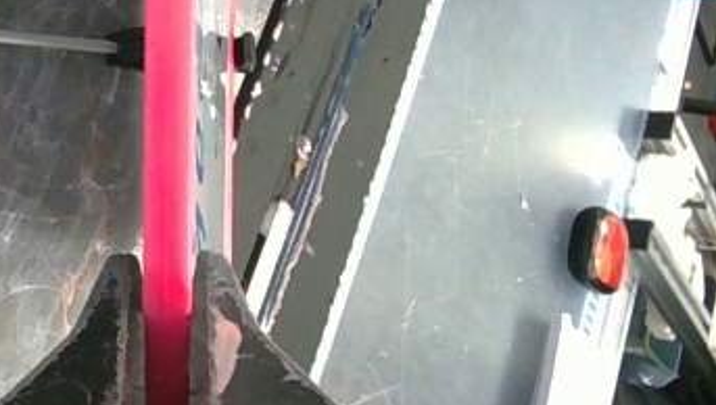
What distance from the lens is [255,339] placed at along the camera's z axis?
0.107m

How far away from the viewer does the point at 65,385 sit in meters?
0.090

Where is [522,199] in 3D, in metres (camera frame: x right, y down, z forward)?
(0.116, -0.003, 0.696)

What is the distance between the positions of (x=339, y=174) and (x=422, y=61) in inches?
4.27

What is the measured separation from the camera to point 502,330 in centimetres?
68.3

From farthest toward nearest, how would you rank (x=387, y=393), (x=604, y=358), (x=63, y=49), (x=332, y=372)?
(x=604, y=358) → (x=387, y=393) → (x=332, y=372) → (x=63, y=49)

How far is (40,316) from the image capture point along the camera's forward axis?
338 millimetres

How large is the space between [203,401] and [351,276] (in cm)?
42.9

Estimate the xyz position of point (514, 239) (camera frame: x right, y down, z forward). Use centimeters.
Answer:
(10.9, 2.6, 69.1)

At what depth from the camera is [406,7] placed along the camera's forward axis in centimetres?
54.3

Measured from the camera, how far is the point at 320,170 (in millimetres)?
482

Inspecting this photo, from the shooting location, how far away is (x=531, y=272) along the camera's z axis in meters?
0.718

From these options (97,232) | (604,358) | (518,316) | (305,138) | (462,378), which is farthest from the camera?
(604,358)

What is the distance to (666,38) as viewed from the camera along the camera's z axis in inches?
37.18

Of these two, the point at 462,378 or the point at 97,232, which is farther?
the point at 462,378

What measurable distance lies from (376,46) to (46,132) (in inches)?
9.27

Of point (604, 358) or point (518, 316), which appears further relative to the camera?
point (604, 358)

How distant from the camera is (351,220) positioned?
51.1 cm

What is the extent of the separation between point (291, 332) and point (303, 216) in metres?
0.061

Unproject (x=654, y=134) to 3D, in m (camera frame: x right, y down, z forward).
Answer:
(0.269, -0.065, 0.907)

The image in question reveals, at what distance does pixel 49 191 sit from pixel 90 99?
4.2 cm

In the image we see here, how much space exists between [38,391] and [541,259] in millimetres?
664

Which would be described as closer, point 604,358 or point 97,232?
point 97,232
